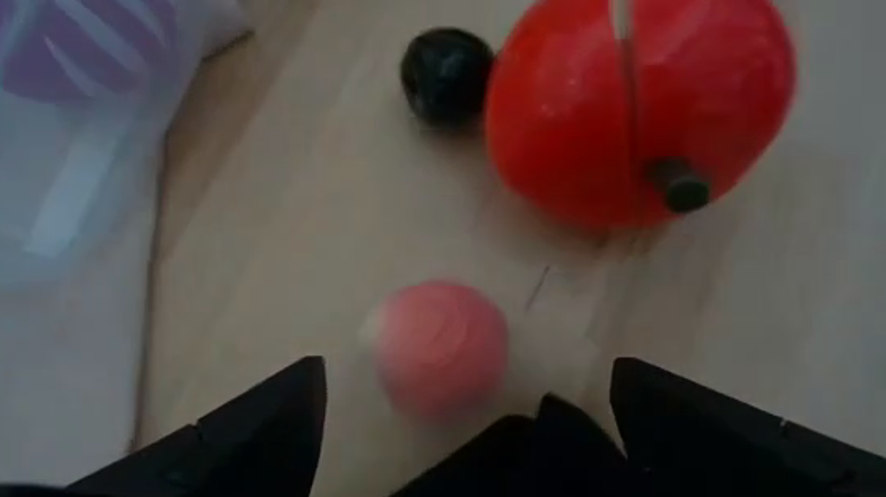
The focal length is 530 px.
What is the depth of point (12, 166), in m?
0.142
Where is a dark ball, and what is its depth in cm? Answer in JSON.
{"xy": [446, 62], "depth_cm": 12.9}
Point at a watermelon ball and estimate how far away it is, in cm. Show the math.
Position in the image: (436, 330)
Opposite edges: (378, 368), (506, 327)
Size in the image = sqrt((506 - 378)^2 + (368 - 327)^2) = 134 px
Real size: about 3.0 cm
Depth = focal length * real size / size in the image = 530 * 3.0 / 134 = 11.9 cm
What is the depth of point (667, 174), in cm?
10.1
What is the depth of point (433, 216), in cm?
14.3
